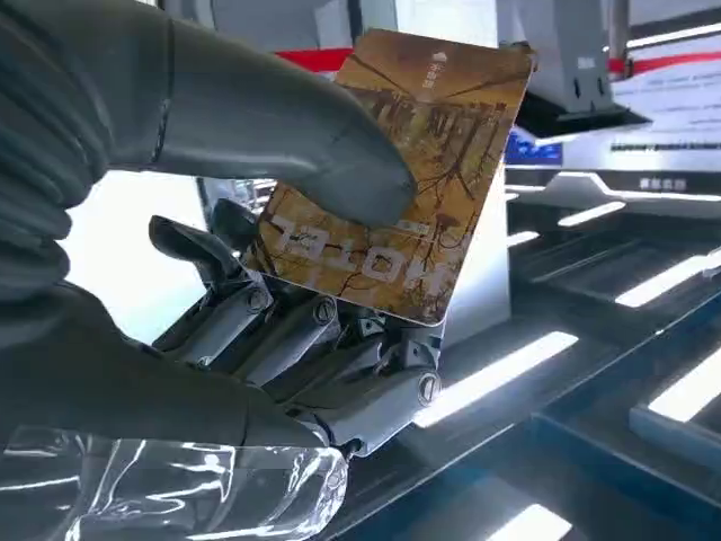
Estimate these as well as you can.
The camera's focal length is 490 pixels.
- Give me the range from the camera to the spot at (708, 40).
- 5.104 m
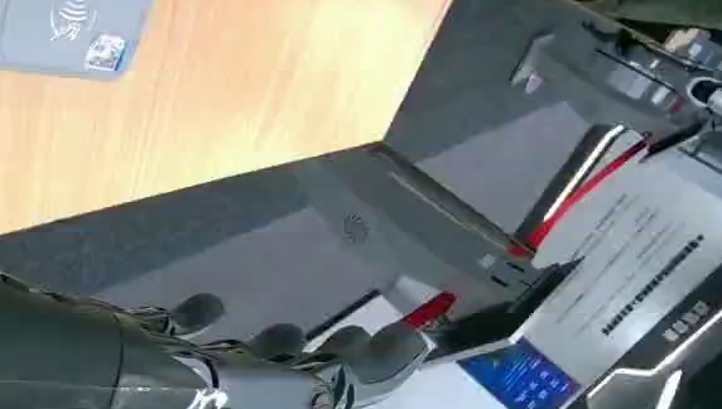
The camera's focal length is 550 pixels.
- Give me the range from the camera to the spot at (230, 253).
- 2.278 m
